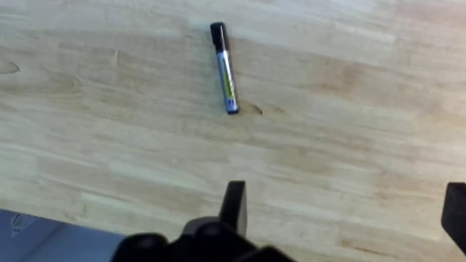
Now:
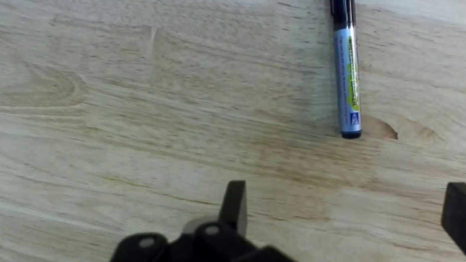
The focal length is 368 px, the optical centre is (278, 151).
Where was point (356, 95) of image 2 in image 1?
[232, 89]
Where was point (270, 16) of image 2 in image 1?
[182, 43]
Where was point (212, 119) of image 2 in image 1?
[154, 102]
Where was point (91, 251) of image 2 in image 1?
[90, 179]
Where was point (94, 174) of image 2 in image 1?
[89, 134]
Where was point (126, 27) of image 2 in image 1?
[101, 49]
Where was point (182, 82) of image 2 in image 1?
[135, 81]
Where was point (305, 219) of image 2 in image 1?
[214, 161]
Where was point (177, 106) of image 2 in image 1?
[133, 94]
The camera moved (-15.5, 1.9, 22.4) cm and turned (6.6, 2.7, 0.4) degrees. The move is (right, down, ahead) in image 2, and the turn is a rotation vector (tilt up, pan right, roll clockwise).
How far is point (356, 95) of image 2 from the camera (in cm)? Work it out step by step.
Match in image 1: (232, 89)
Lens distortion: small
With the camera's turn undone = (232, 89) rotated by (-6.6, -2.7, -0.4) degrees = (215, 132)
Disparity in x = 215 - 356 = -141 px
Pixels from centre = 215 - 278 = -63 px
Depth = (focal length * move right - pixels from centre * move ahead) / disparity = (368 * (-15.5) - (-63) * 22.4) / (-141) = (-5704 - (-1411.2)) / (-141) = -4292.8 / (-141) = 30.4 cm
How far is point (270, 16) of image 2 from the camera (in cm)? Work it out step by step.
Match in image 1: (182, 43)
Lens distortion: small
With the camera's turn undone = (182, 43) rotated by (-6.6, -2.7, -0.4) degrees = (165, 87)
Disparity in x = 165 - 270 = -105 px
Pixels from centre = 165 - 278 = -113 px
Depth = (focal length * move right - pixels from centre * move ahead) / disparity = (368 * (-15.5) - (-113) * 22.4) / (-105) = (-5704 - (-2531.2)) / (-105) = -3172.8 / (-105) = 30.2 cm
